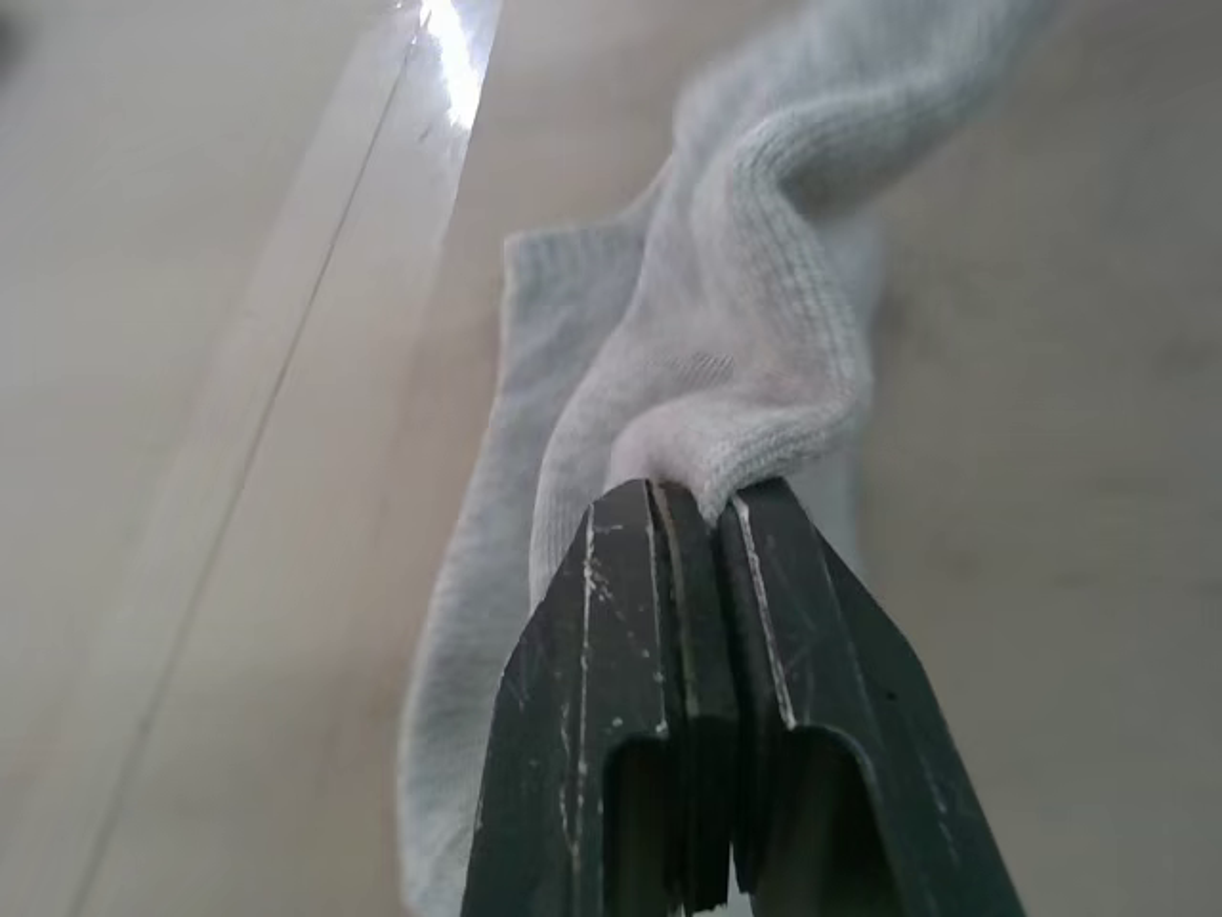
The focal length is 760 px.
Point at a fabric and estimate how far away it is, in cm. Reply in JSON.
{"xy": [684, 333], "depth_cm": 12.3}
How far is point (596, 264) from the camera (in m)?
0.18
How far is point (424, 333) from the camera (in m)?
0.20
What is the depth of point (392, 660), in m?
0.14
